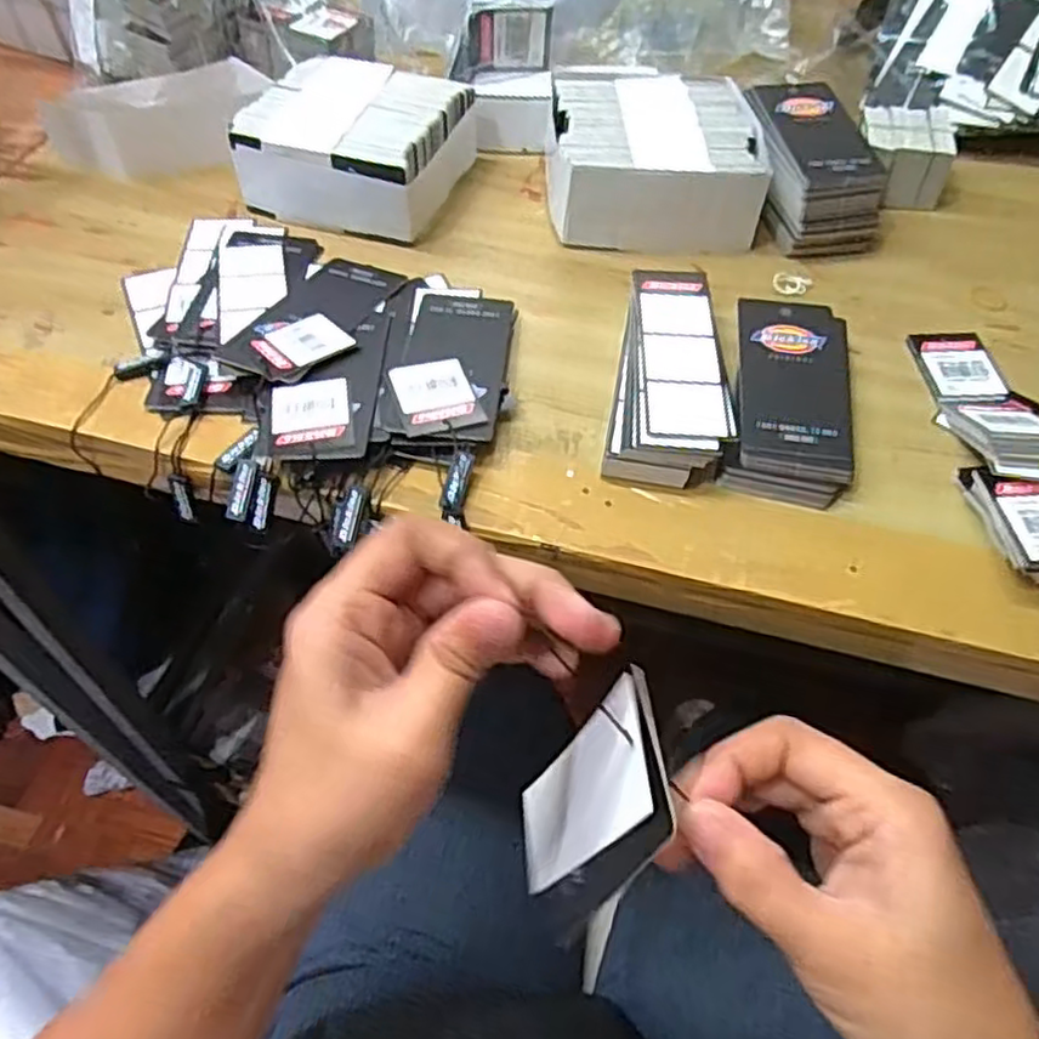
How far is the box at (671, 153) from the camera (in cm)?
49.5
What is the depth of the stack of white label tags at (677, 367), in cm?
40.1
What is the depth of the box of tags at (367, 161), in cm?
49.3
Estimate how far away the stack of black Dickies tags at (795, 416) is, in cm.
39.8
